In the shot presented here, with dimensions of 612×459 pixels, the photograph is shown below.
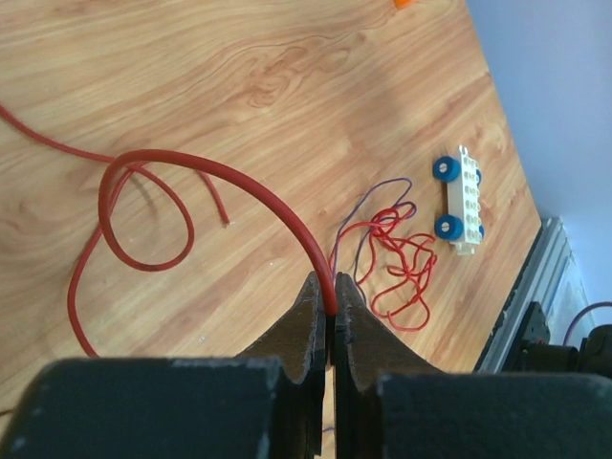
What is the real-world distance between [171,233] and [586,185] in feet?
2.233

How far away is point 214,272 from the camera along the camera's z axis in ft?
0.860

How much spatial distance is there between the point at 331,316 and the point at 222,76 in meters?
0.228

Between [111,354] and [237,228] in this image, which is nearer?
[111,354]

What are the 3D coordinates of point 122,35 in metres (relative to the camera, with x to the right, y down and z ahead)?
(-0.104, -0.110, 0.242)

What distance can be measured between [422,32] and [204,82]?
0.304 meters

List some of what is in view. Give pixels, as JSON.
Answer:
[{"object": "red cable", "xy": [210, 166]}]

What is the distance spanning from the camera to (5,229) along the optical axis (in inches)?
7.75

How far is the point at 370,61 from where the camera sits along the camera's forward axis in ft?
1.288

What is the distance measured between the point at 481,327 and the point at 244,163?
1.170 ft

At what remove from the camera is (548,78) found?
1.981 feet

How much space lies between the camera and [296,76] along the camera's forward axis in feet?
1.072

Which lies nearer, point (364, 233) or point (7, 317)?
point (7, 317)

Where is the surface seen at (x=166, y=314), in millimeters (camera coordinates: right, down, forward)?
(-79, 48, 240)

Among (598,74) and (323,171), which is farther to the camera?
(598,74)

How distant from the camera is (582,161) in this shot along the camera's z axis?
0.634m

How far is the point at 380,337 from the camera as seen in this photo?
0.288ft

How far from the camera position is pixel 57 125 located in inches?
8.48
